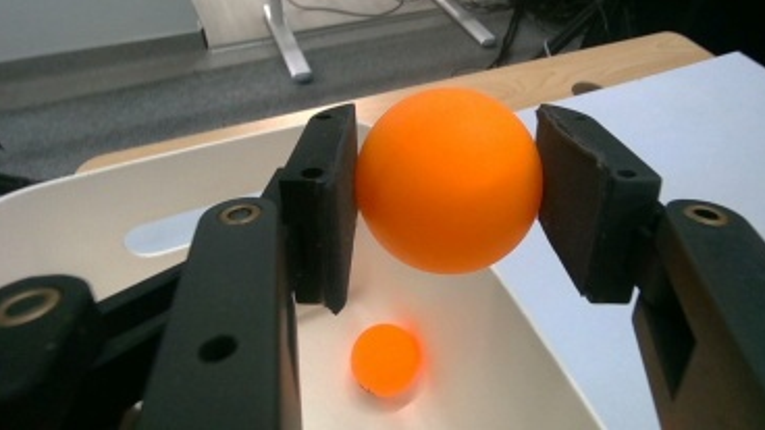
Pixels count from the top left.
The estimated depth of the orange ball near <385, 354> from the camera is 27.0 cm.
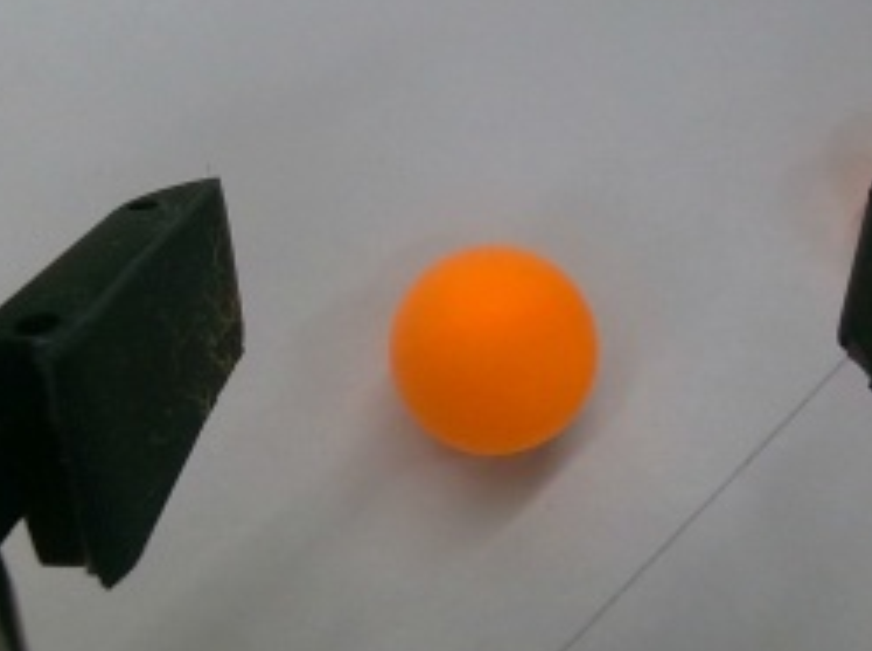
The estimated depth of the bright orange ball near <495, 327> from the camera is 13.1 cm.
